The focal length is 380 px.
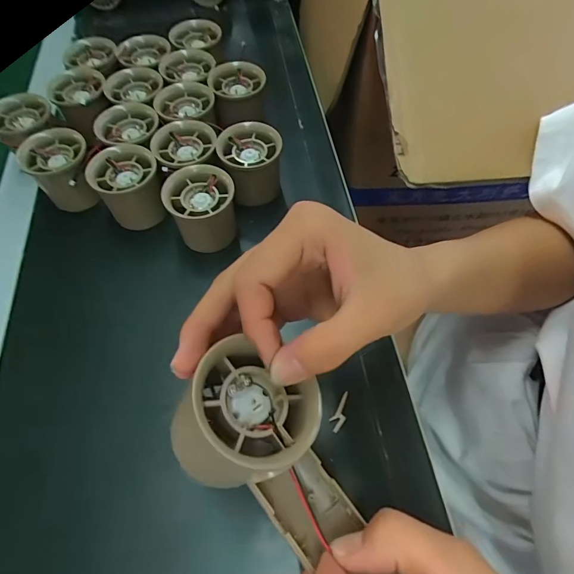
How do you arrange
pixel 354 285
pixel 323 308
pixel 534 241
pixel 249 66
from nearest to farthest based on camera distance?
pixel 354 285
pixel 323 308
pixel 534 241
pixel 249 66

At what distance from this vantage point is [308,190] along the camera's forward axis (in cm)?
39.4

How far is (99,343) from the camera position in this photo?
16.57 inches

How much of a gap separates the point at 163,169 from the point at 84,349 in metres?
0.227

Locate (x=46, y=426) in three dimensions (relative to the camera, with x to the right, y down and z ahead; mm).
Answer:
(-252, 146, 397)

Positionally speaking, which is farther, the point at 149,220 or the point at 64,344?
the point at 64,344

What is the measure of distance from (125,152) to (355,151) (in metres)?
0.252

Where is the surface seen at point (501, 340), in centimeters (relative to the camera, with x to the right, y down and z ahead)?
(19.0, 4.7, 33.5)

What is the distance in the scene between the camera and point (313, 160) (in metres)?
0.389

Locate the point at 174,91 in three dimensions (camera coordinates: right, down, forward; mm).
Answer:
(-110, -191, 371)

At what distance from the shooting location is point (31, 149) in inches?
13.32

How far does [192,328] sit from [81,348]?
0.311 metres

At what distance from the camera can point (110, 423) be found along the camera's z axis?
417 mm

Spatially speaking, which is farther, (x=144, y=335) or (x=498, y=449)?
(x=144, y=335)

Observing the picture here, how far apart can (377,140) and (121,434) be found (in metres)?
0.437

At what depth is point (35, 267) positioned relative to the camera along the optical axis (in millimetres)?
393

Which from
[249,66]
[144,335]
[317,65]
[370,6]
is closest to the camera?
[370,6]

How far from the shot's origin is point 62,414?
0.406 meters

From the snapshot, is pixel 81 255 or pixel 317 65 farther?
pixel 317 65

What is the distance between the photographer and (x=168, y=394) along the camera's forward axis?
0.437 meters

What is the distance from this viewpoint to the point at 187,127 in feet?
1.142

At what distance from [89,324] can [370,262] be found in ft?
1.178

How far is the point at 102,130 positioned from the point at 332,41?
52.7 centimetres
